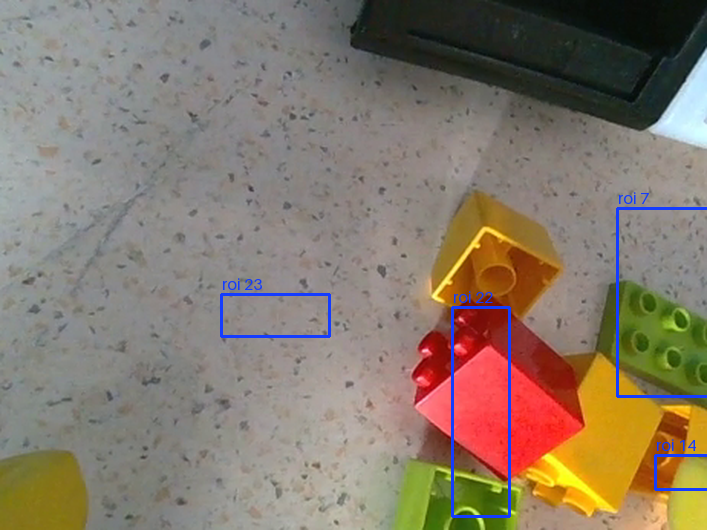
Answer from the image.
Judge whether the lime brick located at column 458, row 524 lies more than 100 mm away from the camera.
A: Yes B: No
A
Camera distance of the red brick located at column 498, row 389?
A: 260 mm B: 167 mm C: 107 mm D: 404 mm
B
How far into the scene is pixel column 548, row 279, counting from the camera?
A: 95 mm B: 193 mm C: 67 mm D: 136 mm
B
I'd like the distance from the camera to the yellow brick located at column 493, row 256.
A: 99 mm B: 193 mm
B
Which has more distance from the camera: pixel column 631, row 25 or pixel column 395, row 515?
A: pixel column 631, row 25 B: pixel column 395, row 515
A
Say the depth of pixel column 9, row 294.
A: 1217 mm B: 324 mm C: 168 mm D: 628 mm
C
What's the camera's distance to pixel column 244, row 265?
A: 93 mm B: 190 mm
B
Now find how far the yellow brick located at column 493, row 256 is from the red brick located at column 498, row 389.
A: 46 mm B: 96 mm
A
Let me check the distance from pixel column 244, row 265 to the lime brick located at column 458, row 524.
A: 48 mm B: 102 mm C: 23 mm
B
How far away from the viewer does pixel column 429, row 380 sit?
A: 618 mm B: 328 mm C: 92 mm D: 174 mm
D
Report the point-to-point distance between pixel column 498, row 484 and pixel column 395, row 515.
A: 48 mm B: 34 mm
B
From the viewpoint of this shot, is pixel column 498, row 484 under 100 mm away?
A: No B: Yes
A
